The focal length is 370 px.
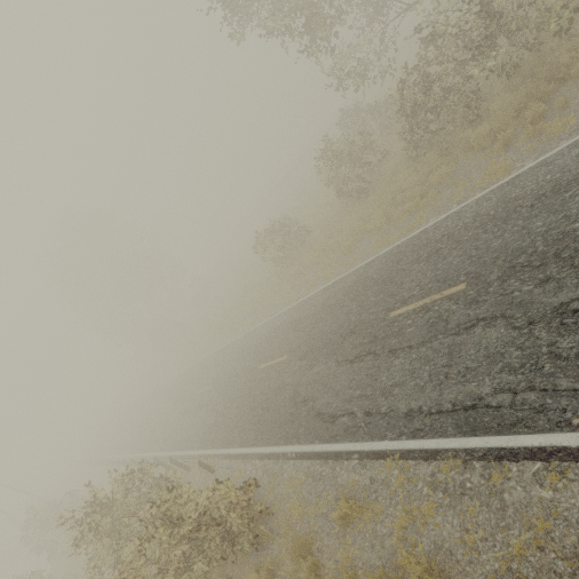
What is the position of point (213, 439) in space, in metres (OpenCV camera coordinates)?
(-3.15, 6.23, 14.75)

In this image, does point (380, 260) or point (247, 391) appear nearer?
point (380, 260)

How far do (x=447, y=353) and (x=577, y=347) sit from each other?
2.28 meters

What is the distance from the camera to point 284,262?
2385 centimetres

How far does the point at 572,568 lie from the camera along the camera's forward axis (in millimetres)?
4004

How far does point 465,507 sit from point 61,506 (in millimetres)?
24961

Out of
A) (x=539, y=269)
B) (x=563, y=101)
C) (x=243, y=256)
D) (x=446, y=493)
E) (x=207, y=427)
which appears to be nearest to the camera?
(x=446, y=493)

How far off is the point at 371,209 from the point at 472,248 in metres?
8.44

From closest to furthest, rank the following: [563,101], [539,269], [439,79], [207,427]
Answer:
[539,269] → [563,101] → [439,79] → [207,427]

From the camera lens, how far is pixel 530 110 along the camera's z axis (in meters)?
10.6

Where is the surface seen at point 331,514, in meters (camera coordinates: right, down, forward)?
(0.87, 4.73, 7.40)

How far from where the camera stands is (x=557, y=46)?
1239 cm

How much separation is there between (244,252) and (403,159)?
96.6 feet

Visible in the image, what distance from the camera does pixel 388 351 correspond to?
894cm

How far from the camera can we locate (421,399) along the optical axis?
7162 millimetres

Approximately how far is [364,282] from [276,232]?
11.2m

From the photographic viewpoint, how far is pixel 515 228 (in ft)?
26.7

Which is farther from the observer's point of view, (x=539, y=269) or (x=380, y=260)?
(x=380, y=260)

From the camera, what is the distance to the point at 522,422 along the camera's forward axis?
17.6 ft

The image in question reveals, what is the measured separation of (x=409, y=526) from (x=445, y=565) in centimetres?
86
